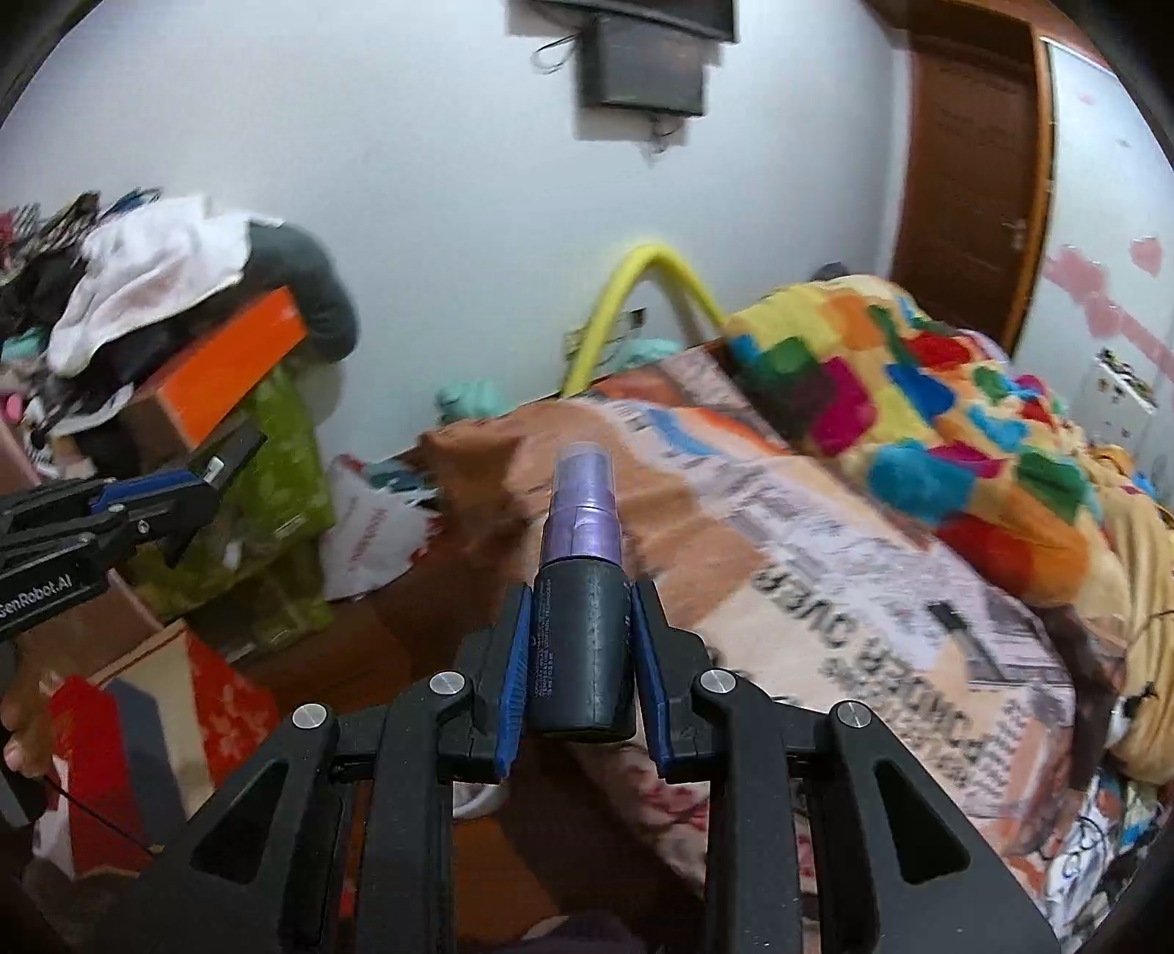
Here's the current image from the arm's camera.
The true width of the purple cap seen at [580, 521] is 2 centimeters.
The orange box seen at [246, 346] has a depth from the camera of 46 centimeters.
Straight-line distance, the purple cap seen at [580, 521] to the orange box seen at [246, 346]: 58 centimeters.
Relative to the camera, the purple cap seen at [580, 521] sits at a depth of 12 centimeters.
